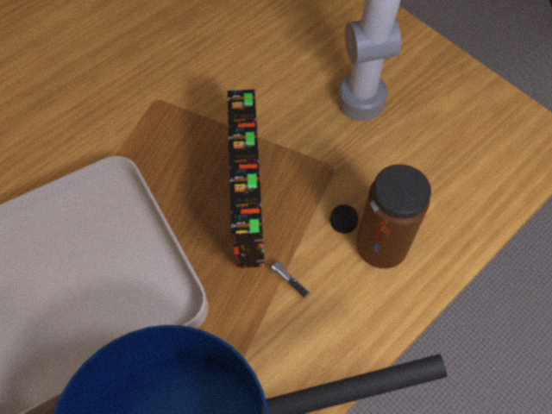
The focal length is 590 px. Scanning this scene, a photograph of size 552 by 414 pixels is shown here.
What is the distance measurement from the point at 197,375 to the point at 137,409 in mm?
72

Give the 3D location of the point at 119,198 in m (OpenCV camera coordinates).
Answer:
(-0.204, -0.011, 0.780)

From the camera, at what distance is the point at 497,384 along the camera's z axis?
130.6 centimetres

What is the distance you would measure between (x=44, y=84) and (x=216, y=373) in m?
0.500

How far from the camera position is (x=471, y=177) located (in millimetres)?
796

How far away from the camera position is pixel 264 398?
21.65 inches

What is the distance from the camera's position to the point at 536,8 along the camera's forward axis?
185.6 cm

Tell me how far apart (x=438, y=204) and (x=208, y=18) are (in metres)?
0.465

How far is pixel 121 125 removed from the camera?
84.1 centimetres

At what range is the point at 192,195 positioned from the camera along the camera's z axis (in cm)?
78.5

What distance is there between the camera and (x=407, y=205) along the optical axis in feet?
1.991

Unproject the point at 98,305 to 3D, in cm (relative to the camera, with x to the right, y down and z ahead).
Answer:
(-21.0, 11.7, 71.2)

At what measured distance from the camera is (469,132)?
831 mm

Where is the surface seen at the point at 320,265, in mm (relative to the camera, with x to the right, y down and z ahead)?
(56, 73, 737)

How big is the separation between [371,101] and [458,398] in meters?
0.790

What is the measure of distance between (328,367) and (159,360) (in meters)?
0.191

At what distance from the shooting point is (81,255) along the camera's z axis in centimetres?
74.3
